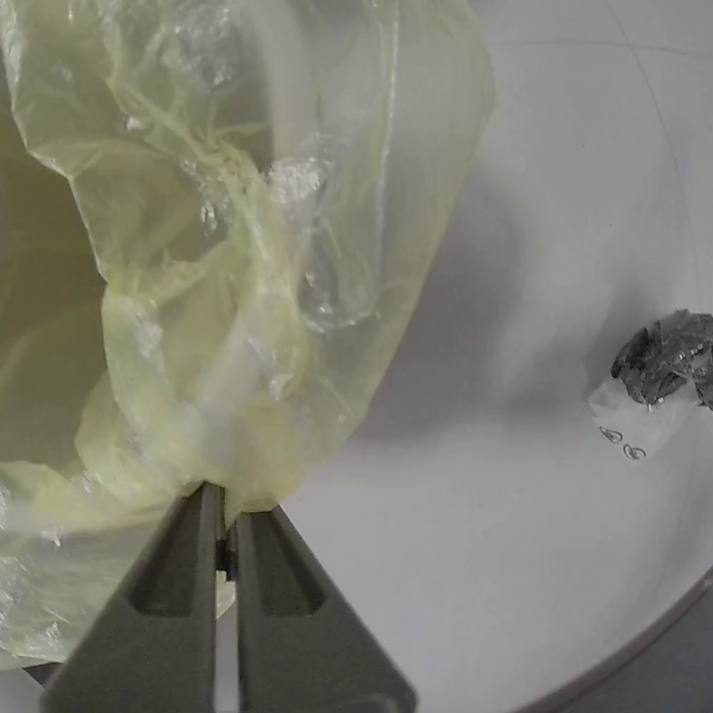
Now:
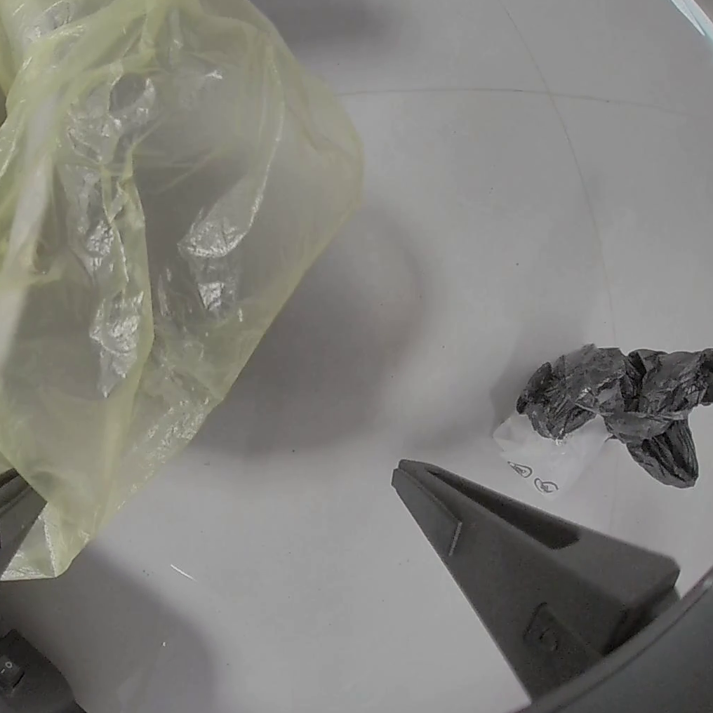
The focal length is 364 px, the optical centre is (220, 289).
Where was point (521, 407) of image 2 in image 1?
[615, 372]
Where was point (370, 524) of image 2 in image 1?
[468, 491]
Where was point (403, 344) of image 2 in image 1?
[504, 309]
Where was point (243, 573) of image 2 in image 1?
[342, 541]
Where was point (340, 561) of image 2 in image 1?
[437, 528]
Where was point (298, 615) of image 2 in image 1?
[392, 582]
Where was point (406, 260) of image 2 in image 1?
[505, 223]
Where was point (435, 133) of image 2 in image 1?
[524, 89]
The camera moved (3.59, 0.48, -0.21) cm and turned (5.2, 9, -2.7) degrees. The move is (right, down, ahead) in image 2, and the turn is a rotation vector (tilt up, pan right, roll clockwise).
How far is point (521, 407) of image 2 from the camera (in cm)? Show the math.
Same point in image 1: (615, 372)
Lens distortion: too large to triangulate
Depth ≈ 23.3 cm
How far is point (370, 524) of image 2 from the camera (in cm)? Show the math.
Same point in image 1: (468, 491)
Lens distortion: too large to triangulate
Depth ≈ 27.0 cm
